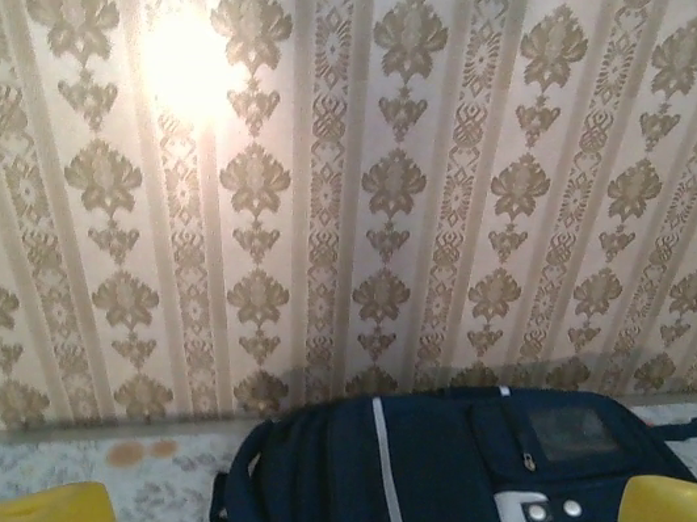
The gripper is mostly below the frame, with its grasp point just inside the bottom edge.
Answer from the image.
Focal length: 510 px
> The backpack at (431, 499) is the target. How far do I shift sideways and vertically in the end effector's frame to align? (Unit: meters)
right by 0.066, then down by 0.287
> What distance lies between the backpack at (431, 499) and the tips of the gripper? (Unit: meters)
0.408
